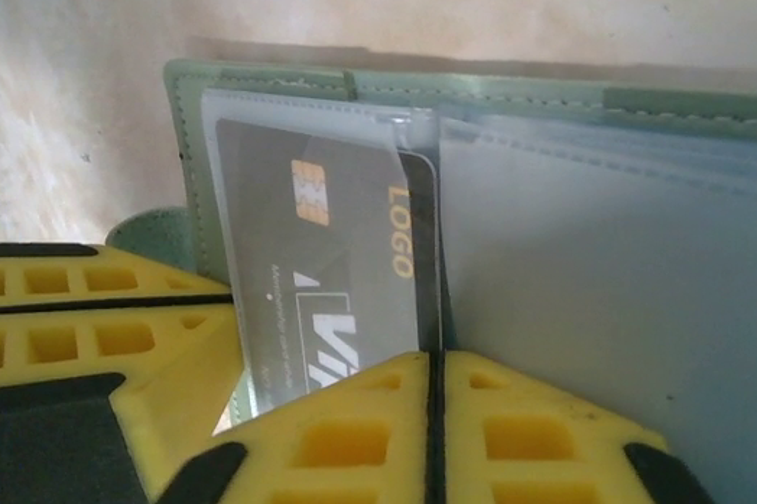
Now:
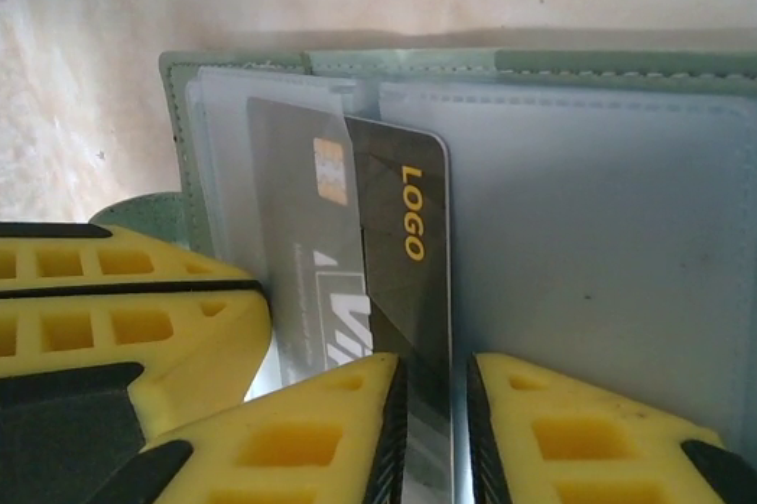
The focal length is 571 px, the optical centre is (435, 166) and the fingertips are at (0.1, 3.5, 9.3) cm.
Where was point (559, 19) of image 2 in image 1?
[689, 31]
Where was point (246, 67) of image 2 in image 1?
[272, 84]
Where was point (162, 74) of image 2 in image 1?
[167, 84]
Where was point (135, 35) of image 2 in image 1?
[129, 27]
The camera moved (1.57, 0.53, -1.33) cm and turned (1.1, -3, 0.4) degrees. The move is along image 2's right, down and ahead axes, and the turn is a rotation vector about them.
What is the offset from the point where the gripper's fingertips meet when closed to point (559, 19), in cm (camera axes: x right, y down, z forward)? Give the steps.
Match in image 1: (689, 31)
Lens distortion: small
Without the rotation = (689, 31) rotated by (-1.1, 3, -0.4) degrees = (724, 37)
Shift in x = 724 - 559 = 165 px
Pixels from centre = 724 - 435 = 289 px
Depth = (focal length · move right - pixels from centre · move ahead) / shift = (571 · 1.57 - 289 · (-1.33)) / 165 = (896.47 - (-384.37)) / 165 = 1280.84 / 165 = 7.8 cm
Right of the camera = (x - centre x) · depth / focal length = (559 - 435) · 7.8 / 571 = 1.7 cm
Down from the camera = (y - centre y) · depth / focal length = (19 - 166) · 7.8 / 571 = -2.0 cm
Offset = (right, down, depth) - fingertips = (1.7, -2.0, 7.8) - (0.1, 3.5, 9.3) = (1.6, -5.5, -1.5) cm
Between the fingers? no
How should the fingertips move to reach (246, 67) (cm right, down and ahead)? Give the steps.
Match in image 1: (272, 84)
Lens distortion: small
Without the rotation = (272, 84) rotated by (-1.1, 3, -0.4) degrees = (304, 97)
Shift in x = 304 - 246 = 58 px
Pixels from centre = 304 - 435 = -131 px
Depth = (focal length · move right - pixels from centre · move ahead) / shift = (571 · 1.57 - (-131) · (-1.33)) / 58 = (896.47 - 174.23) / 58 = 722.24 / 58 = 12.5 cm
Right of the camera = (x - centre x) · depth / focal length = (246 - 435) · 12.5 / 571 = -4.1 cm
Down from the camera = (y - centre y) · depth / focal length = (67 - 166) · 12.5 / 571 = -2.2 cm
Offset = (right, down, depth) - fingertips = (-4.1, -2.2, 12.5) - (0.1, 3.5, 9.3) = (-4.2, -5.7, 3.2) cm
Between the fingers? no
